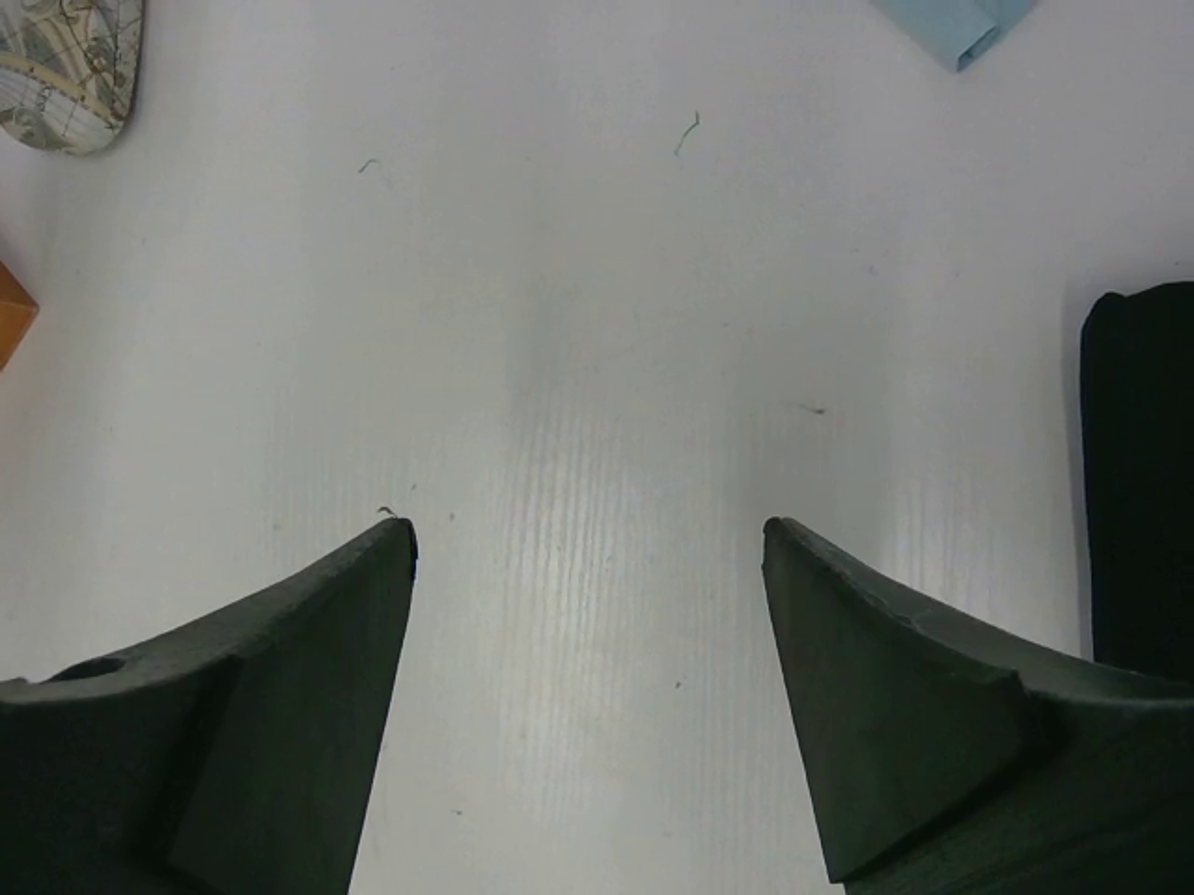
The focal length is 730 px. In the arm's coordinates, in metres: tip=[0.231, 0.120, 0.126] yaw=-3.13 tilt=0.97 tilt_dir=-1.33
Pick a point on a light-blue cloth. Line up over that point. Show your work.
Light-blue cloth: pixel (956, 28)
Going straight down, the gripper lands at: (690, 510)
Gap right in the image ~ 0.088 m
Gap up in the image ~ 0.153 m
Image right, in the arm's axes = (cos(yaw), sin(yaw)) = (cos(-3.13), sin(-3.13)) = (-1.000, -0.012)
Image up, in the arm's axes = (-sin(yaw), cos(yaw)) = (0.012, -1.000)
Move = gap right * image right + gap up * image up = 0.088 * (-1.000, -0.012) + 0.153 * (0.012, -1.000) = (-0.086, -0.154) m
Goal = tip + move = (0.231, 0.120) + (-0.086, -0.154) = (0.145, -0.034) m
Distance to move = sqrt((-0.086)**2 + (-0.154)**2) = 0.176 m
Lined up to begin with (within 0.02 m)? 0.176 >= 0.02, so no
